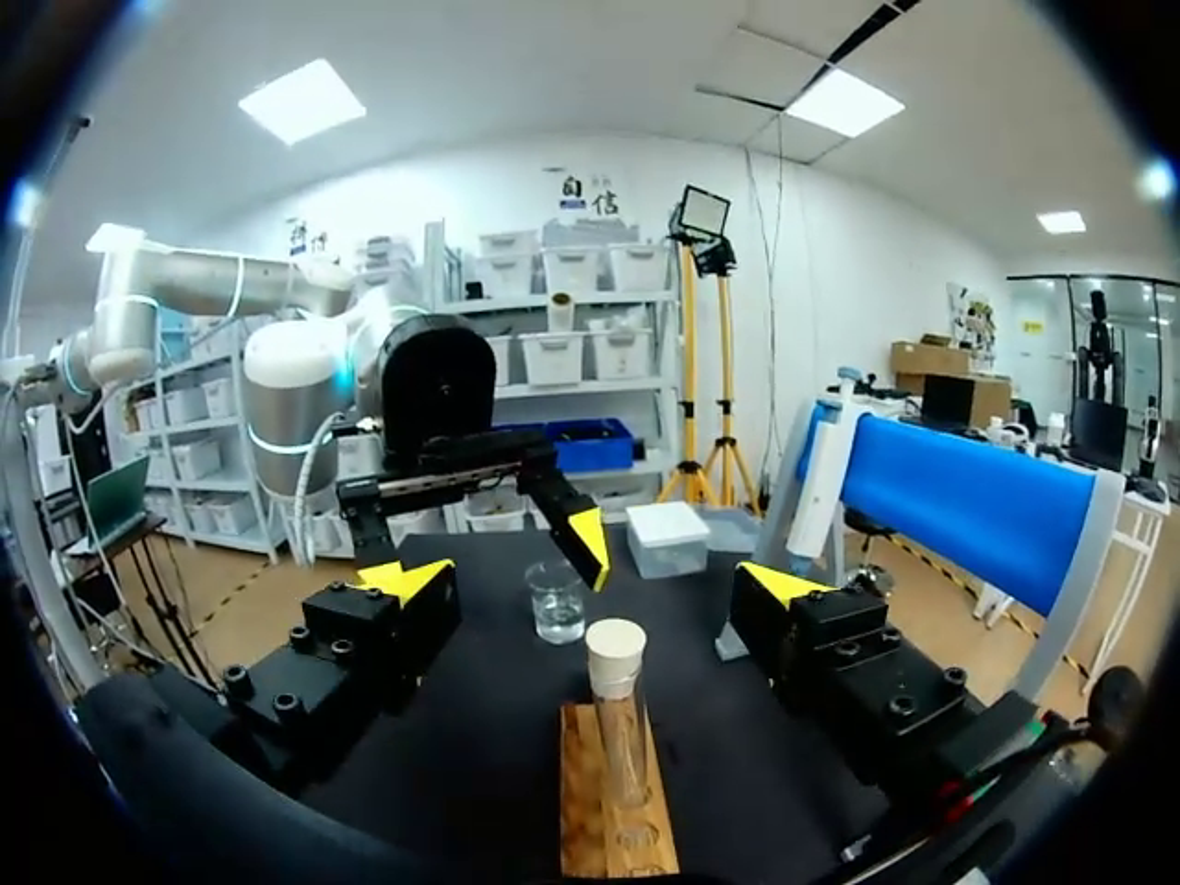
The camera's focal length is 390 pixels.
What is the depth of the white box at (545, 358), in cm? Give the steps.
Physical size ~ 24.8 cm
Edges: (526, 358), (581, 358)
Size in pixels = 581 - 526 = 55 px
Distance = focal length * physical size / size in pixels = 390 * 24.8 / 55 = 175.9 cm
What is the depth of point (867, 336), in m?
2.51
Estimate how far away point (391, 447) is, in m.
0.20
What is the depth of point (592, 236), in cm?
217.1
